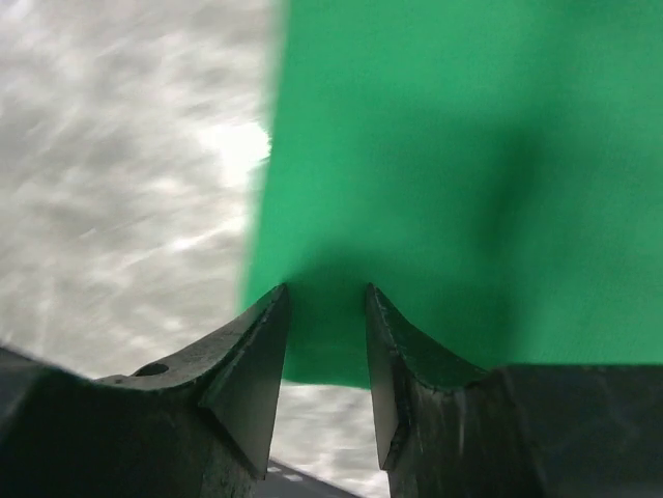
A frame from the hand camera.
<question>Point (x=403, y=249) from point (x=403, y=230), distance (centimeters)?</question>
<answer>approximately 0.7cm</answer>
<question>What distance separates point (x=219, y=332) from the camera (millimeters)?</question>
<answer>approximately 100mm</answer>
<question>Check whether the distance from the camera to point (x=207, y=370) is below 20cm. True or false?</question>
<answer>true</answer>
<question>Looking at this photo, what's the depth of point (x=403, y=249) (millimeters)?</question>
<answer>approximately 144mm</answer>
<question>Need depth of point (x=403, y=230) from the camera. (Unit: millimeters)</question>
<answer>approximately 142mm</answer>
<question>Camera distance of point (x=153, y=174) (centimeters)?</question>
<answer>approximately 15.2cm</answer>
